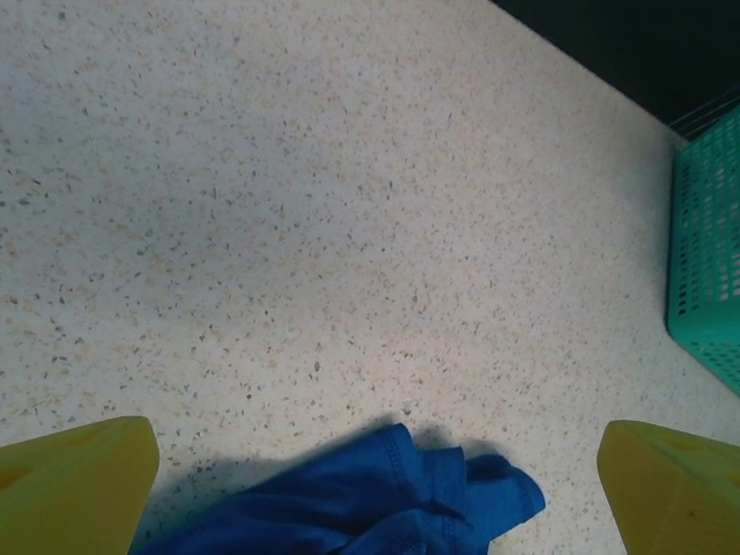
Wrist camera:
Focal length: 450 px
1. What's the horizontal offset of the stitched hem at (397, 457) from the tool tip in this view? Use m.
0.012 meters right
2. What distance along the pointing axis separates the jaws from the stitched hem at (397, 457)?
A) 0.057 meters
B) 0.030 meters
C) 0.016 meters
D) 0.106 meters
D) 0.106 meters
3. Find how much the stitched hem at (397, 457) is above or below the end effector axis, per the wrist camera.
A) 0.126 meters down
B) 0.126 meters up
A) 0.126 meters down
